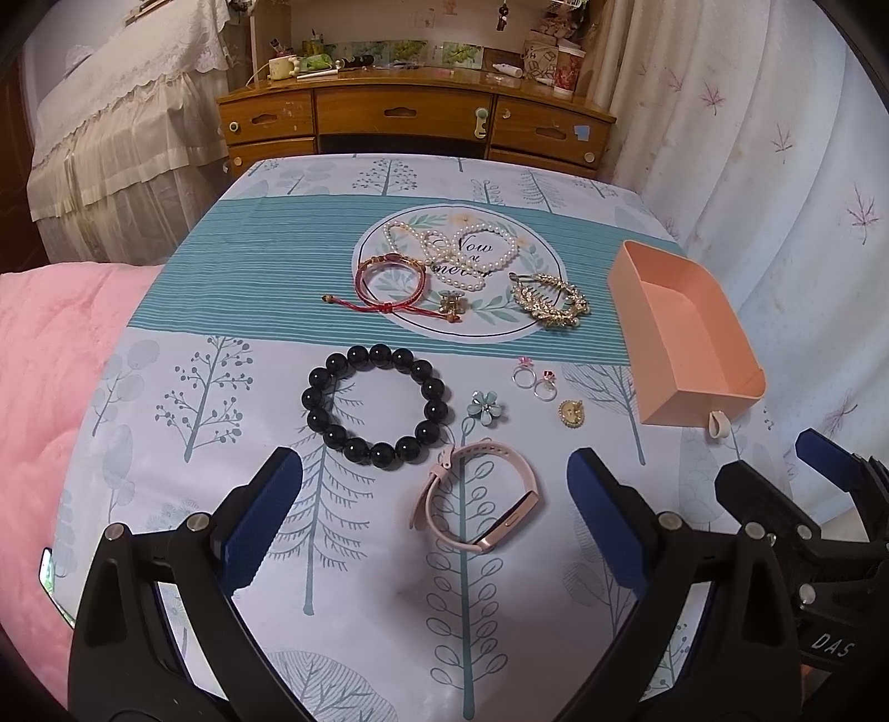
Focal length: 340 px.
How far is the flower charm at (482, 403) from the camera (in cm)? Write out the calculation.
Physical size ~ 2.2 cm
Opposite edges: (472, 396), (499, 416)
Apparent size = sqrt((499 - 472)**2 + (416 - 396)**2) = 34 px
Distance = focal length * physical size / apparent size = 340 * 2.2 / 34 = 22.0 cm
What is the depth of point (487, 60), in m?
1.009
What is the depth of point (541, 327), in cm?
27.5
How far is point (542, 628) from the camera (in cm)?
13.9
